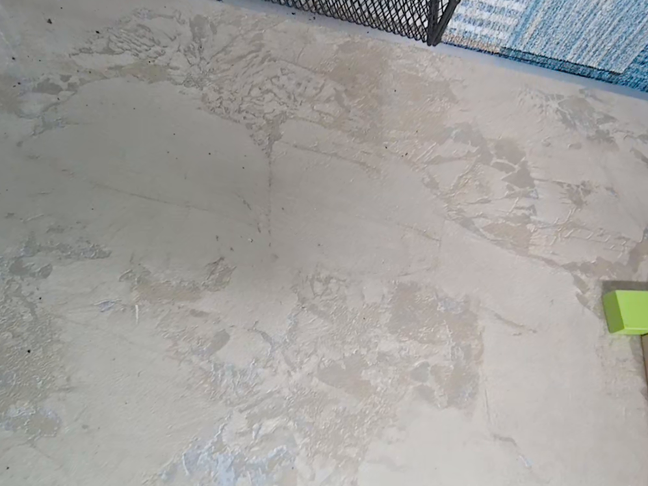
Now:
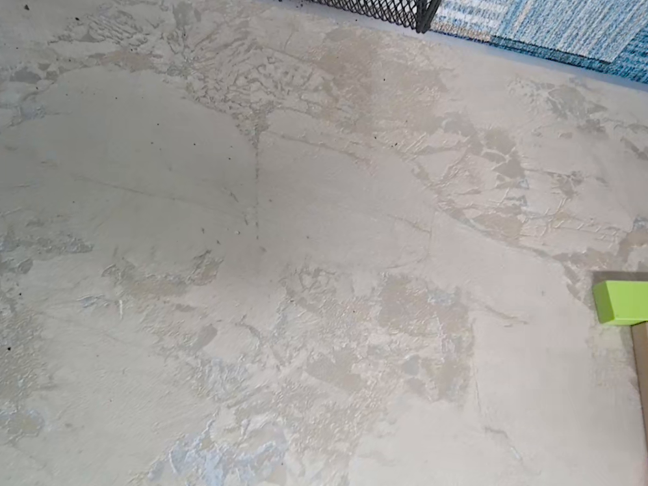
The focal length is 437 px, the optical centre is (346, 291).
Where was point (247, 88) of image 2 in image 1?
[261, 98]
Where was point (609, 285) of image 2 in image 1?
[619, 295]
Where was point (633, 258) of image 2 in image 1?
[643, 268]
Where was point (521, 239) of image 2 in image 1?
[531, 248]
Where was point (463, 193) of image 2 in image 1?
[473, 202]
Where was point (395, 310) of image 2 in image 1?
[405, 317]
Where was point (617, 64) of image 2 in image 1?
[627, 75]
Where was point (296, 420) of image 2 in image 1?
[306, 425]
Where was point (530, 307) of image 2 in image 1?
[539, 316]
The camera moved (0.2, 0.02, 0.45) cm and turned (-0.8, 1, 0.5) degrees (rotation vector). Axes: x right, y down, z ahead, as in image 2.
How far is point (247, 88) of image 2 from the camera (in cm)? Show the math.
Match in image 1: (261, 98)
Lens distortion: small, but non-square pixels can throw off triangulation
Depth by eye ≈ 33.9 cm
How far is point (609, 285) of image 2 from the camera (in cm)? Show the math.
Match in image 1: (619, 295)
Lens distortion: small
With the camera's turn undone = (619, 295) rotated by (0.8, -1, -0.5) degrees = (609, 287)
Parallax in y = 287 - 285 = 2 px, too small to triangulate
Depth by eye ≈ 33.3 cm
